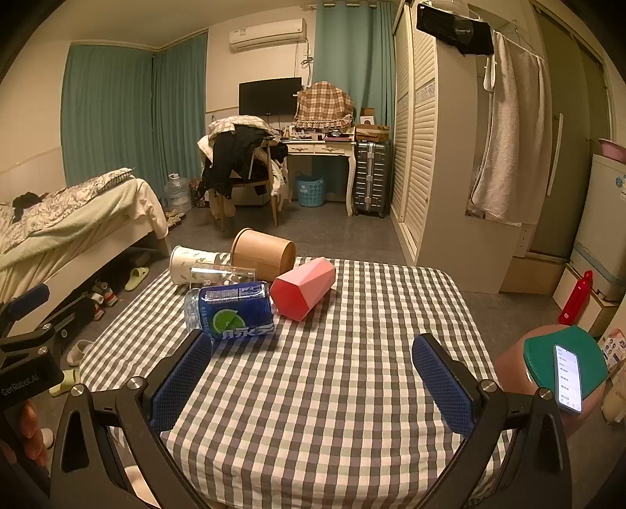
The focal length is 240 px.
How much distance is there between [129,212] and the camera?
110.2cm

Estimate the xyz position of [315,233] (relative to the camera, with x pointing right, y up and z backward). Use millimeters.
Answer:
(22, 232, -1915)

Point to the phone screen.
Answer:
(567, 378)

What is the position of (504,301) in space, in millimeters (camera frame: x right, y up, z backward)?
(1155, -235, -1106)

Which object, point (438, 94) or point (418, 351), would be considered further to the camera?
point (438, 94)

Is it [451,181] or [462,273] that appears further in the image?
[462,273]

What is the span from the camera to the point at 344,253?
1.636 m

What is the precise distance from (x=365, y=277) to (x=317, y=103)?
2.324 metres

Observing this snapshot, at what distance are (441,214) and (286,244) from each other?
36.95 inches

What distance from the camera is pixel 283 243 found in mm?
384

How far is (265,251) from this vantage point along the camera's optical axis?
375mm

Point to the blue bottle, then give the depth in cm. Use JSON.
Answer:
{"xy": [231, 311], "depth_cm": 27.1}

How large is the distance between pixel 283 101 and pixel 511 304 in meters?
2.731

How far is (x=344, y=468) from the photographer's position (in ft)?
0.509

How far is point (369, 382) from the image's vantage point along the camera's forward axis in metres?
0.241

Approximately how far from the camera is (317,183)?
237.8 cm

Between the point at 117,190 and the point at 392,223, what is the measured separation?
215.4cm

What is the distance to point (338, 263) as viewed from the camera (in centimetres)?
46.4

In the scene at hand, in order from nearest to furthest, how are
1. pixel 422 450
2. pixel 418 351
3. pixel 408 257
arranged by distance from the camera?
pixel 418 351 < pixel 422 450 < pixel 408 257
